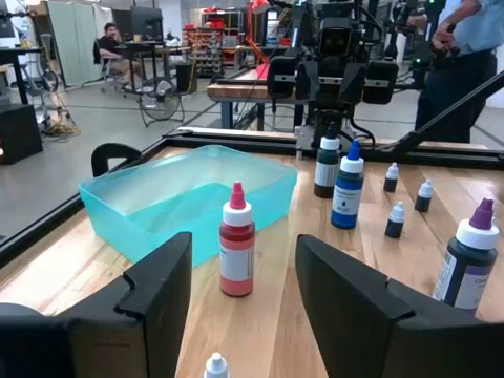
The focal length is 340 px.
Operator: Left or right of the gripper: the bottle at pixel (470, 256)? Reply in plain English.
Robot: To reach the bottle at pixel (470, 256), the hand has to go right.
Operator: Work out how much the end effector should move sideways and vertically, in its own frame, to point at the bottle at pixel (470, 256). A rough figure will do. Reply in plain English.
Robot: In the gripper's own frame, pointing the fingers straight at the bottle at pixel (470, 256) calls for a shift of 18 cm to the right and 8 cm down.
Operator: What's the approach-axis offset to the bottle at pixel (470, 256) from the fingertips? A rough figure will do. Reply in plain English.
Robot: Only counting the approach direction, the bottle at pixel (470, 256) is forward of the fingertip plane by 12 cm.
